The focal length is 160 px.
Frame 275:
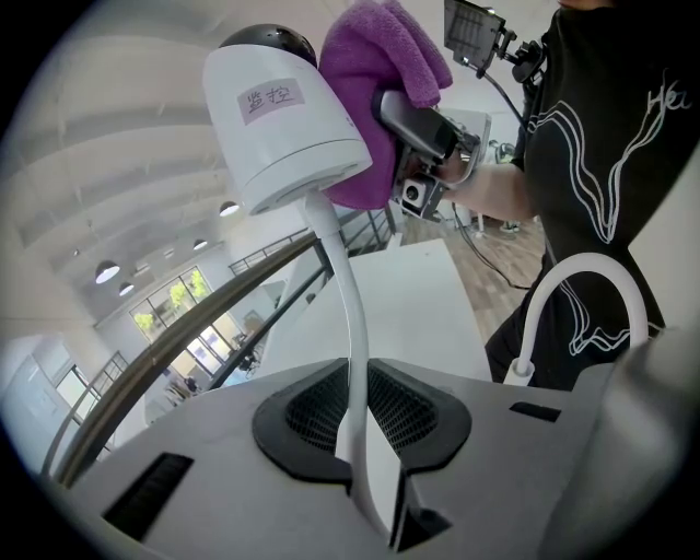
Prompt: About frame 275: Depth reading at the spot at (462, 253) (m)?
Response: 2.27 m

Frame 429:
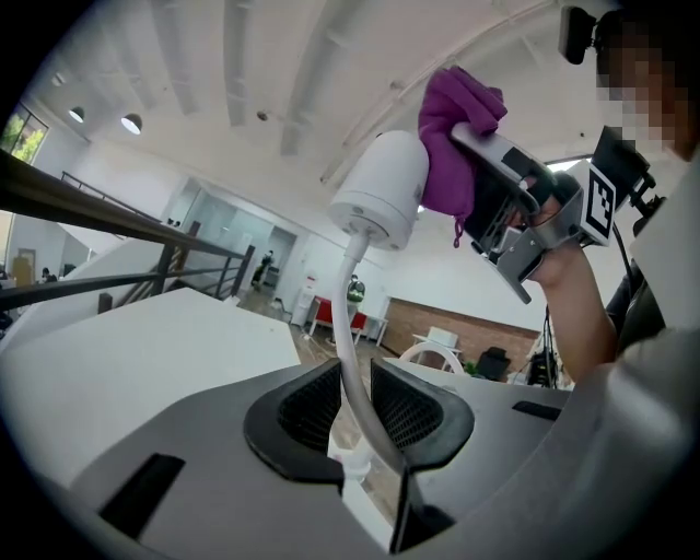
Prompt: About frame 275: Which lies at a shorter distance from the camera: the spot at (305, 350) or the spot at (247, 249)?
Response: the spot at (305, 350)

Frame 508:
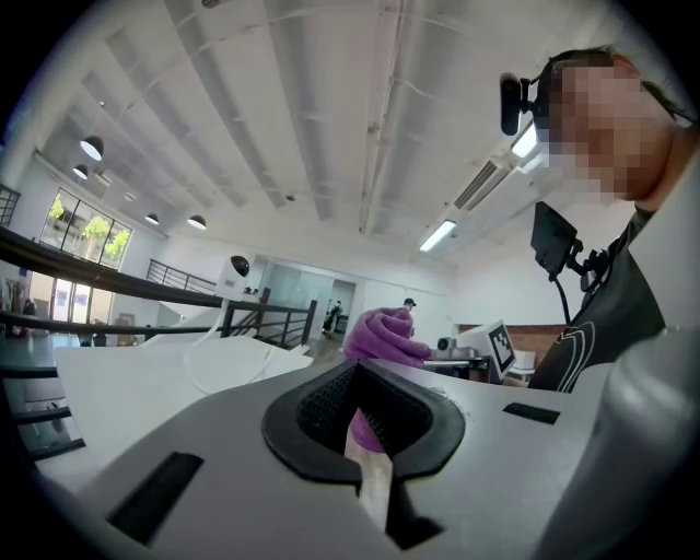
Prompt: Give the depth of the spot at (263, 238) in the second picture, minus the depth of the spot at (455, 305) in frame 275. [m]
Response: 4.71 m

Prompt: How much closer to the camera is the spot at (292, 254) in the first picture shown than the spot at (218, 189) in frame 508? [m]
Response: 3.04 m

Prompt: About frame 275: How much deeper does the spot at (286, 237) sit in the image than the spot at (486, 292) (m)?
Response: 3.93 m

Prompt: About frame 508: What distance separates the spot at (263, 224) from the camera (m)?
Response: 4.94 m

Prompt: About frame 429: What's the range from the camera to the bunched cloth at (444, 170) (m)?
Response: 0.13 m

